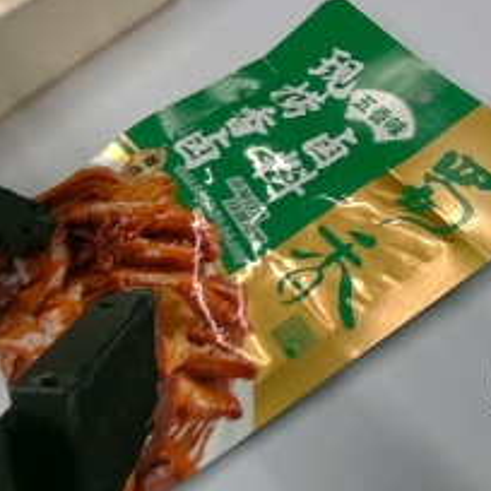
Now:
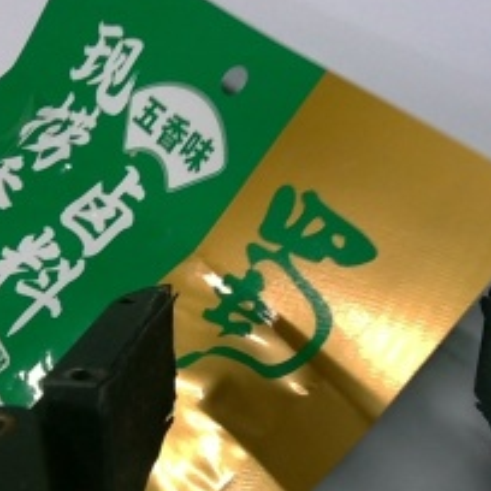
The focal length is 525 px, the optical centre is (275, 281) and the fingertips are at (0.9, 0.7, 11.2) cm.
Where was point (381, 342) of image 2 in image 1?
out of view
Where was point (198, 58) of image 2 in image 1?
[400, 81]
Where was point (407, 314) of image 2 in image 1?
out of view
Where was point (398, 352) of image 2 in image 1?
out of view
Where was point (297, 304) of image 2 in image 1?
[452, 203]
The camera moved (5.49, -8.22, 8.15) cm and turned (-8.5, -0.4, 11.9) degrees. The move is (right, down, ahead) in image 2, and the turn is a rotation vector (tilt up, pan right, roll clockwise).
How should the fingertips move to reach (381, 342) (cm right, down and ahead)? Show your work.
Match in image 1: out of view, so can't triangulate
Depth: about 11.4 cm
Right of the camera = (x - centre x) * depth / focal length = (381 - 275) * 11.4 / 525 = 2.3 cm
Down from the camera = (y - centre y) * depth / focal length = (342 - 281) * 11.4 / 525 = 1.3 cm
Offset = (right, down, depth) - fingertips = (2.3, 1.3, 11.4) - (0.9, 0.7, 11.2) = (1.4, 0.6, 0.2) cm
Between the fingers? yes
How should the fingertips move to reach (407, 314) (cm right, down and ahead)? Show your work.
Match in image 1: out of view, so can't triangulate
Depth: about 11.4 cm
Right of the camera = (x - centre x) * depth / focal length = (407 - 275) * 11.4 / 525 = 2.9 cm
Down from the camera = (y - centre y) * depth / focal length = (314 - 281) * 11.4 / 525 = 0.7 cm
Offset = (right, down, depth) - fingertips = (2.9, 0.7, 11.4) - (0.9, 0.7, 11.2) = (2.0, 0.0, 0.2) cm
Between the fingers? yes
